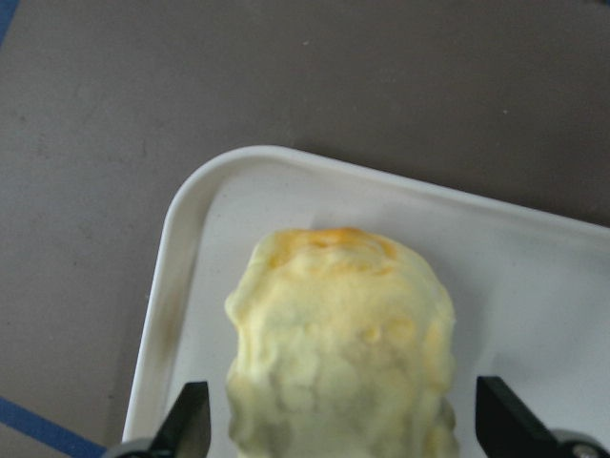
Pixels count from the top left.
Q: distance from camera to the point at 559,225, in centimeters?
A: 14.9 cm
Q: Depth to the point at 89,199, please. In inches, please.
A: 6.2 in
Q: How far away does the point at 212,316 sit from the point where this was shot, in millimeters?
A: 159 mm
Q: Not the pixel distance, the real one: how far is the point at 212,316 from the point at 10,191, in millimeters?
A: 84 mm
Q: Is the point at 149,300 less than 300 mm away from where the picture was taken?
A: Yes
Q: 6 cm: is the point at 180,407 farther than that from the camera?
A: Yes
